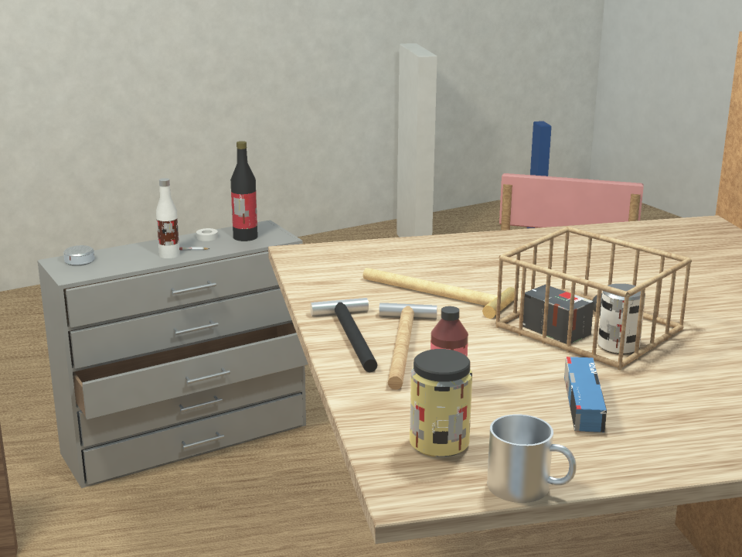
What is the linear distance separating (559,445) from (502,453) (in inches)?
3.13

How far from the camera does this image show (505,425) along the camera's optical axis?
1480 mm

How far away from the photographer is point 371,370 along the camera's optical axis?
179.7 centimetres

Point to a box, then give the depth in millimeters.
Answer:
(584,394), 1644 millimeters

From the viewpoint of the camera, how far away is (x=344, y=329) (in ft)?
6.344

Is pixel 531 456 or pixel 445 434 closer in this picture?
pixel 531 456

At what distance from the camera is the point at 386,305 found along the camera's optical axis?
2.008m

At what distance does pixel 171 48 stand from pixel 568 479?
359.2cm

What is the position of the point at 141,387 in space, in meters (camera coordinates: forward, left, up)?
(3.016, 0.660, -0.312)

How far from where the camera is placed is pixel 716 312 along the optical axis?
6.714ft

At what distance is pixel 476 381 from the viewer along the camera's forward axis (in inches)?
69.77

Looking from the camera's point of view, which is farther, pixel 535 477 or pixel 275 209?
pixel 275 209

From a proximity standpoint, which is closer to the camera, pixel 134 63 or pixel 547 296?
pixel 547 296

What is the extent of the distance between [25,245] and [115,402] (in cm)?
179.4

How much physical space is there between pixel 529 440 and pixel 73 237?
11.563 ft

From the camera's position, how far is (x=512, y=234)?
2.472 meters

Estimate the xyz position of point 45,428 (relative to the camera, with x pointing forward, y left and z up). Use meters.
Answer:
(3.445, 1.068, -0.493)

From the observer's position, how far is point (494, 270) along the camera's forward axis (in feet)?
7.399
